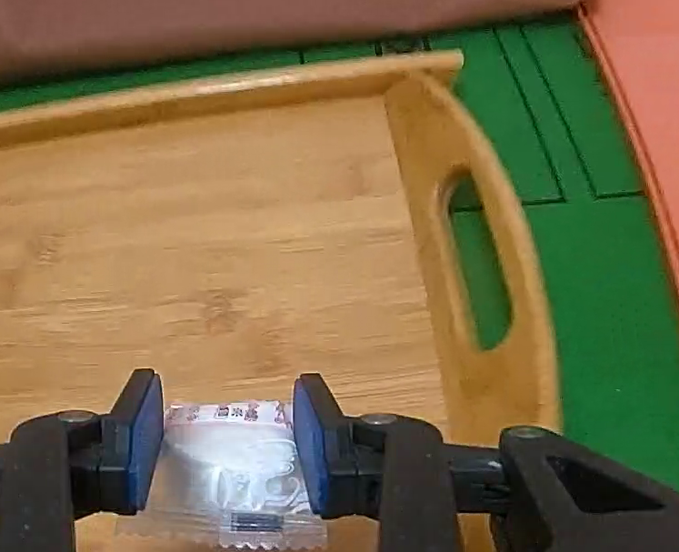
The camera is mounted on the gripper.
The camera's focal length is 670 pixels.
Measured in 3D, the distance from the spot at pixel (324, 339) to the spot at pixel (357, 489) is 15.4cm.
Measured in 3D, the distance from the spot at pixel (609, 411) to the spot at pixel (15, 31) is 36.9cm.
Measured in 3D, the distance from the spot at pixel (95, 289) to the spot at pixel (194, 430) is 15.8cm.
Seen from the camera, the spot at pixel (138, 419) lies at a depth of 10.7cm.
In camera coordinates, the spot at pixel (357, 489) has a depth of 9.9cm.
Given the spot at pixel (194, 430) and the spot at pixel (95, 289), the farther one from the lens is the spot at pixel (95, 289).
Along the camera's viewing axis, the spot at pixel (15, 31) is 35.0cm out.
